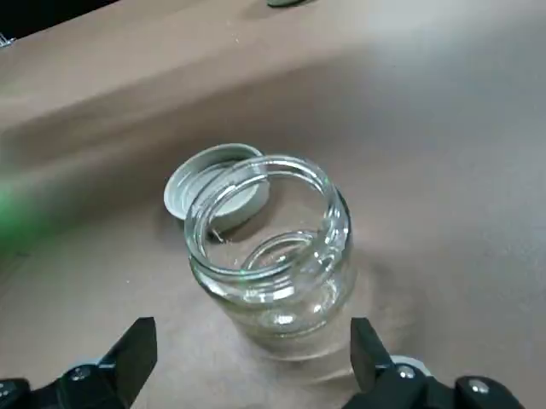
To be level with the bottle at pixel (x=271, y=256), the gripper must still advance 6.6 cm.
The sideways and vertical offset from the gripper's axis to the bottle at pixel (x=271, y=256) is 0.7 cm right and 1.3 cm up.
